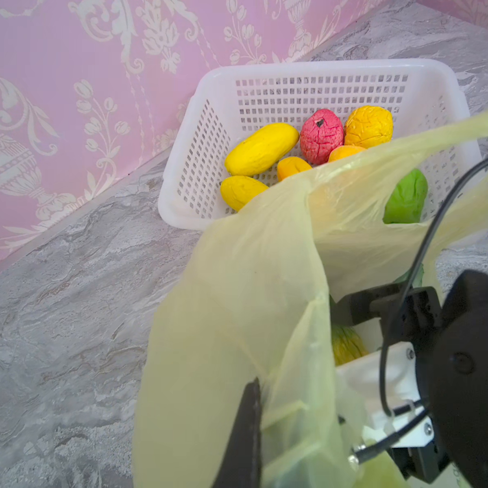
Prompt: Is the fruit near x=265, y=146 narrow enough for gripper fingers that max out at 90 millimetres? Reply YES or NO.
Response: YES

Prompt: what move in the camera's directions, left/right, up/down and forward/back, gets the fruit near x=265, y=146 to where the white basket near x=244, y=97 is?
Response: 33 millimetres to the left, then 74 millimetres up, then 10 millimetres forward

